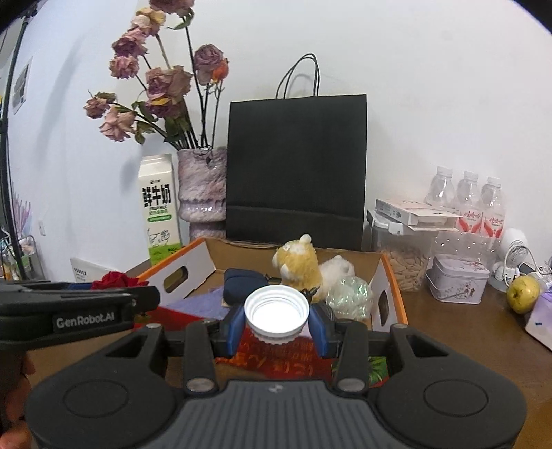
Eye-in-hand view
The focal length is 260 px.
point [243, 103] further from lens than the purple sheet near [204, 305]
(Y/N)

Y

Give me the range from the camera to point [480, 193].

~15.3 inches

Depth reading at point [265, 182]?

~17.3 inches

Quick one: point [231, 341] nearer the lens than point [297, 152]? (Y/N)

Y

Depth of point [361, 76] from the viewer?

~16.1 inches

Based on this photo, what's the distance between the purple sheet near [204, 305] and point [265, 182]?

~9.1 inches

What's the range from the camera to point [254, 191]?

~17.7 inches

